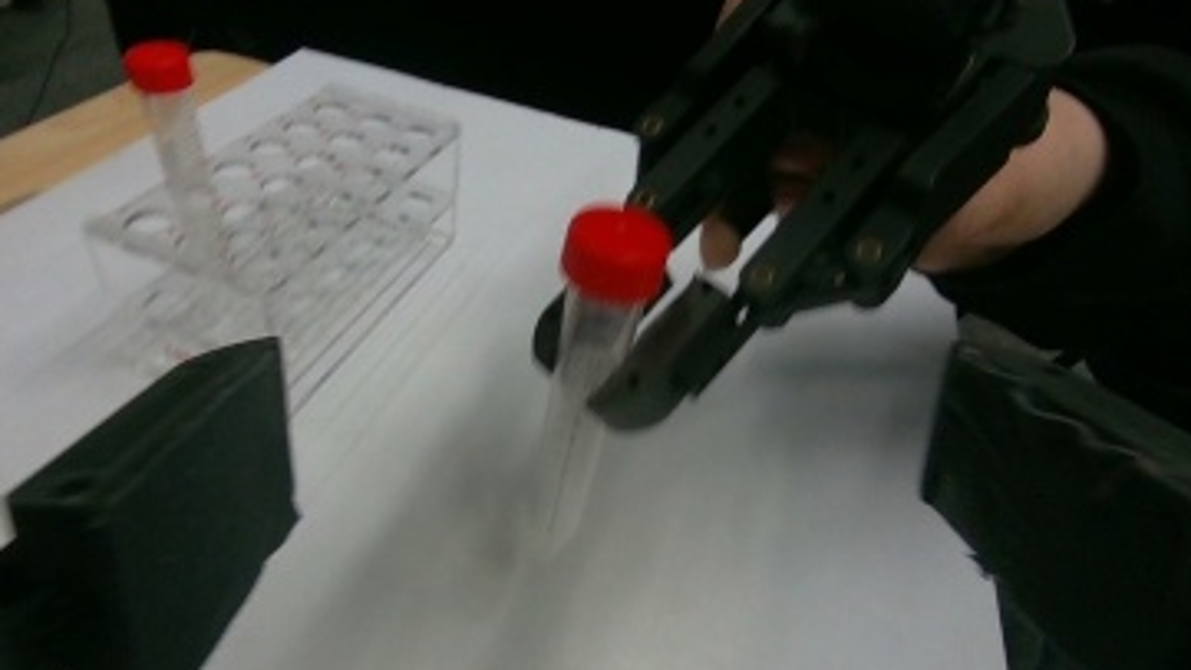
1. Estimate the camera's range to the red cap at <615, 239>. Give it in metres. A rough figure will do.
0.14
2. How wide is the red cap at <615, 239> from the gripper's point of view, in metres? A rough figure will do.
0.02
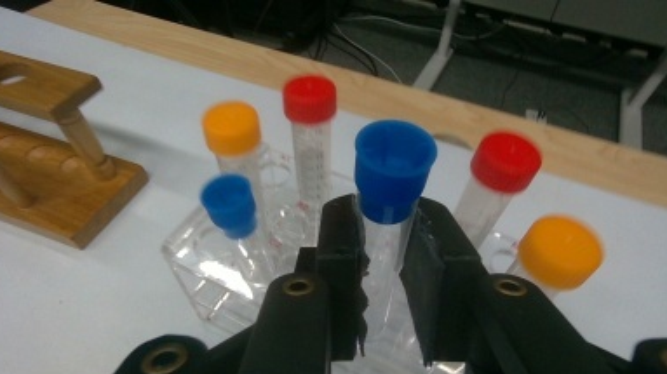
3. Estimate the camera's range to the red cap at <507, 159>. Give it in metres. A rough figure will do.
0.12
